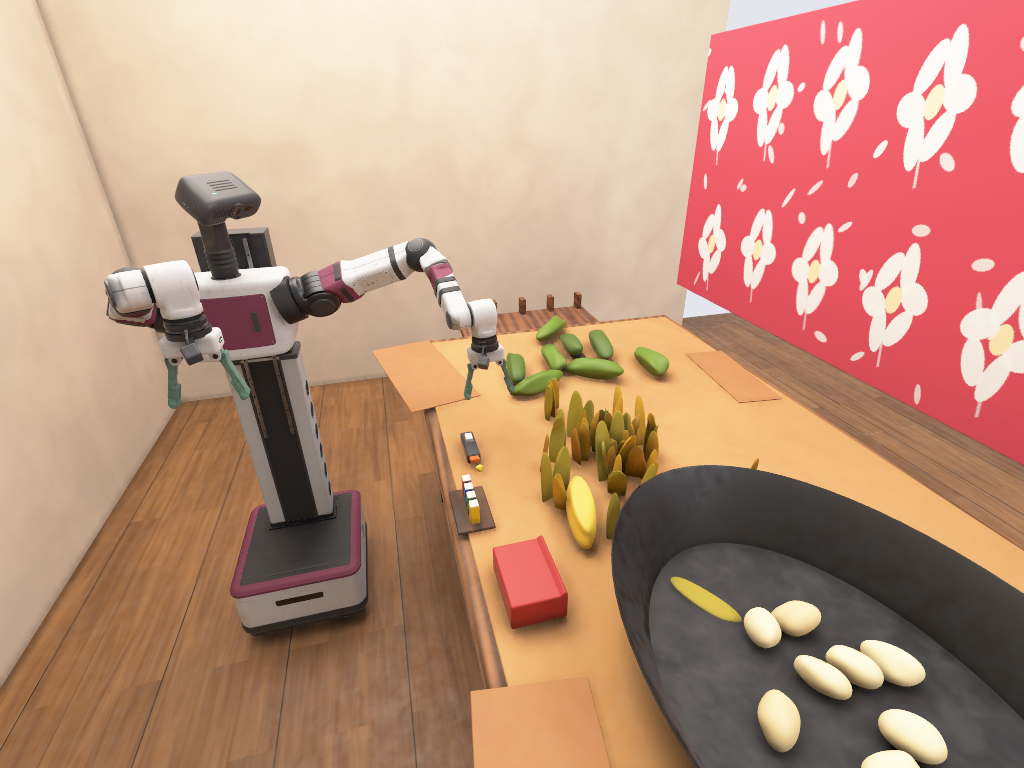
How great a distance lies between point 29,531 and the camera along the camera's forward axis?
1.728 metres

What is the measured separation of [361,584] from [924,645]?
1.442m

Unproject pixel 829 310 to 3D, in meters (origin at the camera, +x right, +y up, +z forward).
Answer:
(1.076, 0.249, 1.740)

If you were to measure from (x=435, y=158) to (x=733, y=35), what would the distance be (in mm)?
1530

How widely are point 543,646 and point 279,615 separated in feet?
3.738

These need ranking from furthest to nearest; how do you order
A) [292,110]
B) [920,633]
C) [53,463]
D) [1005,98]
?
[292,110] → [53,463] → [1005,98] → [920,633]

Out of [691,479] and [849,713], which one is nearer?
[849,713]

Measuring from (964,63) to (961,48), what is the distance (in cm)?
3.9

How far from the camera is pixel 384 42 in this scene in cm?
253.3

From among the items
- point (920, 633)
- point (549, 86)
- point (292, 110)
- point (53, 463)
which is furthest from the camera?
point (549, 86)

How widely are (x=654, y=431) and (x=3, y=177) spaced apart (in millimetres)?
2391

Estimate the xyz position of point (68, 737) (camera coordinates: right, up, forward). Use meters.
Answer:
(-1.215, -0.969, 1.407)

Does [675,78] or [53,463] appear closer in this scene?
[53,463]

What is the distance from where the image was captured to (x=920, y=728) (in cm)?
67.0

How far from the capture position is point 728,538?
1016mm

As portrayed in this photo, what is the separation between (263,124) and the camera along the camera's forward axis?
100.65 inches

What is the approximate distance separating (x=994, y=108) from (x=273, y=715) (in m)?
2.424

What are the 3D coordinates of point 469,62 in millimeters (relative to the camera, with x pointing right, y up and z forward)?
(-221, 1668, 2663)

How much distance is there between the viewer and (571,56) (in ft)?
9.094

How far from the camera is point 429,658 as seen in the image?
1598 mm

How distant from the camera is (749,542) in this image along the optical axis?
100.9 centimetres

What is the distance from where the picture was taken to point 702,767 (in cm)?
59.8

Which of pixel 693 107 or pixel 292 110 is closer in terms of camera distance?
pixel 292 110
